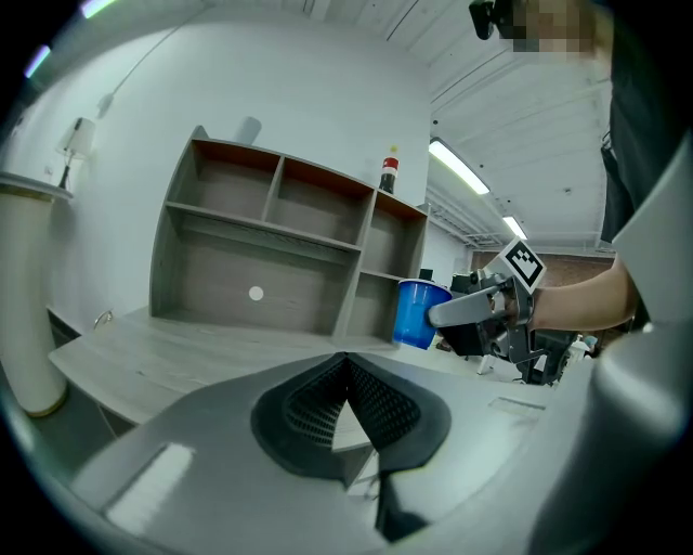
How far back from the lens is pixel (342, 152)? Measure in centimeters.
58.3 cm
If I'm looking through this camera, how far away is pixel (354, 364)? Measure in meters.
0.094 m
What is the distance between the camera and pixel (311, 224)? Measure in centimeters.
57.8 cm
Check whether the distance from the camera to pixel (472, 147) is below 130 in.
yes
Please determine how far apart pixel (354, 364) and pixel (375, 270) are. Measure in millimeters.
609 mm
